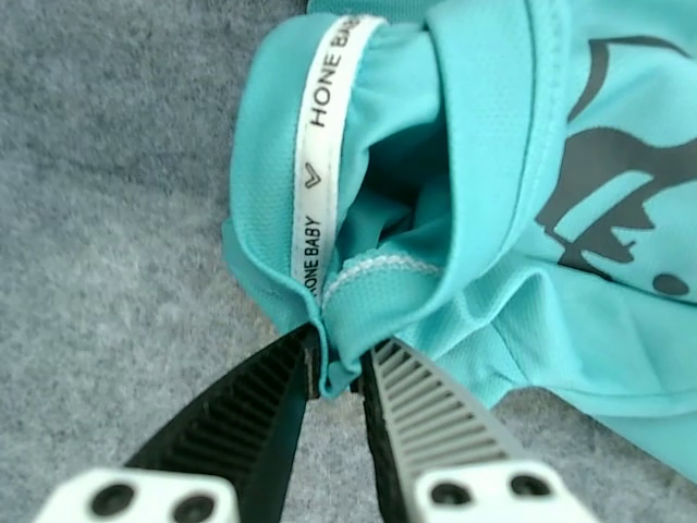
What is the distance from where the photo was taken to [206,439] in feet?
0.29

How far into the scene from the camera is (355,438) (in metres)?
0.18

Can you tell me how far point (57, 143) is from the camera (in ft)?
0.52

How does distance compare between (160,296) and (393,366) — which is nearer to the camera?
(393,366)

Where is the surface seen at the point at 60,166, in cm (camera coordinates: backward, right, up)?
(-16.0, -8.9, 2.9)

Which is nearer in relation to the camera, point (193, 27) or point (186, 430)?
point (186, 430)

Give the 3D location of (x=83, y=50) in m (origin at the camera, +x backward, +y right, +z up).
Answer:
(-0.155, -0.080, 0.064)

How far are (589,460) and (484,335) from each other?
0.239 ft

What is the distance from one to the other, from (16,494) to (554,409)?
193 mm

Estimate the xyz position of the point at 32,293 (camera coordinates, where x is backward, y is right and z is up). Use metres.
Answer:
(-0.166, -0.103, -0.012)

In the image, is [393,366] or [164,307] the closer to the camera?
[393,366]

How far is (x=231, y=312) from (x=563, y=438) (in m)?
0.13

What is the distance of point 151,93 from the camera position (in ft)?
0.52

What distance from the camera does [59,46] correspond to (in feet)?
0.51

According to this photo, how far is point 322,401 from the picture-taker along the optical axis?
174mm

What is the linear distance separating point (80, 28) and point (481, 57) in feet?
0.40

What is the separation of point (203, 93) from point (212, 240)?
4.8cm

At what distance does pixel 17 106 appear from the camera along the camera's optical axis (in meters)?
0.16

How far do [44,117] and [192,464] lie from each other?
0.422 ft

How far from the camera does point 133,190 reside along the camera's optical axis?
163 mm

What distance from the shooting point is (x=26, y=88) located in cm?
15.6
